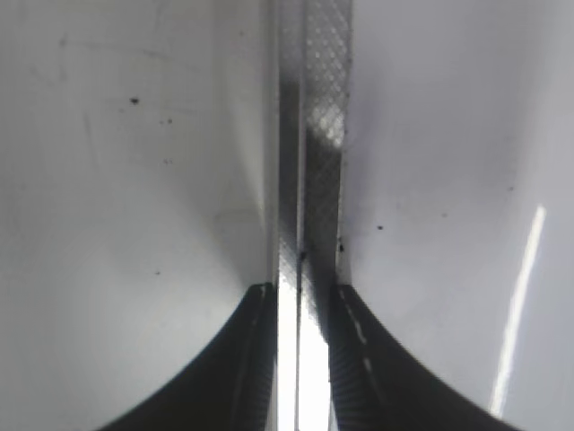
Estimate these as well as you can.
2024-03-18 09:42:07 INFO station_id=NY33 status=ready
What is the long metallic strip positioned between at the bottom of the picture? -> Two dark gripper fingertips
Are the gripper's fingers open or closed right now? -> The fingers are slightly open, with the metallic strip visible in the gap between them.
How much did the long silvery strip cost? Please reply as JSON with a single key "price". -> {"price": "can't tell from the photo"}
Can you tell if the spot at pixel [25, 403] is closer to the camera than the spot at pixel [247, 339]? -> No.
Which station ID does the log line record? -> The log line records the station ID NY33.
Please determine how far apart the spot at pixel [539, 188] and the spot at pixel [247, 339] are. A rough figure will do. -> 96 mm.
